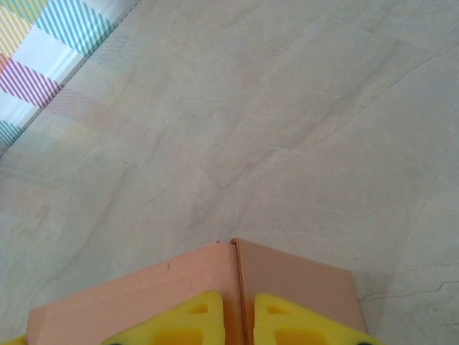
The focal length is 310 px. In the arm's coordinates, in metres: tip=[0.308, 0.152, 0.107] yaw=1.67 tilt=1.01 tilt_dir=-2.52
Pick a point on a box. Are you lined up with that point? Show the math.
Box: at (174, 283)
Going straight down, the gripper lands at: (341, 310)
Error right in the picture ≈ -0.023 m
Error up in the picture ≈ 0.008 m
Picture right, in the arm's axes = (cos(yaw), sin(yaw)) = (cos(1.67), sin(1.67)) = (-0.099, 0.995)
Picture up, in the arm's axes = (-sin(yaw), cos(yaw)) = (-0.995, -0.099)
Move = error right * picture right + error up * picture up = -0.023 * (-0.099, 0.995) + 0.008 * (-0.995, -0.099) = (-0.006, -0.024) m
Goal = tip + move = (0.308, 0.152) + (-0.006, -0.024) = (0.302, 0.128) m
Distance to move = sqrt((-0.006)^2 + (-0.024)^2) = 0.025 m
Lined up (within 0.02 m)? 0.025 >= 0.02, so no
